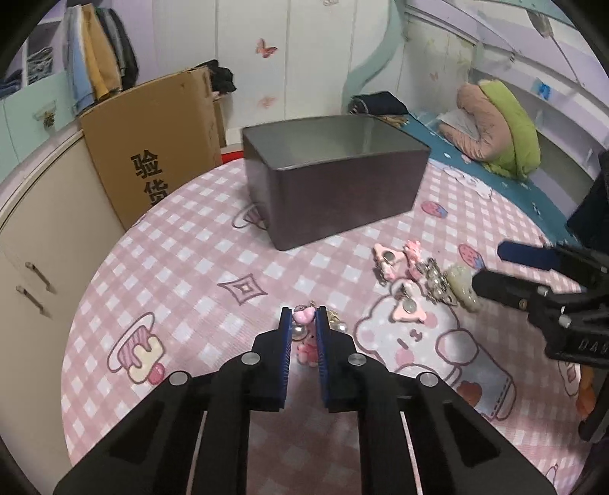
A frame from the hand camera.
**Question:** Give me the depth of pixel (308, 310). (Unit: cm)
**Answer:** Approximately 13.1 centimeters.

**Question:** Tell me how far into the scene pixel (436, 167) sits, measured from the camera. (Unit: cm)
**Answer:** Approximately 28.8 centimeters.

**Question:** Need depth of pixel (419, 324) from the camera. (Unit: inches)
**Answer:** Approximately 5.4 inches.

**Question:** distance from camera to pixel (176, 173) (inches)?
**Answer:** Approximately 27.2 inches.

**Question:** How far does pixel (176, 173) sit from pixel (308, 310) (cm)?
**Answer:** Approximately 78.6 centimeters.

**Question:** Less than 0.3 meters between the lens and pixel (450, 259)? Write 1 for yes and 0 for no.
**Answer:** 1

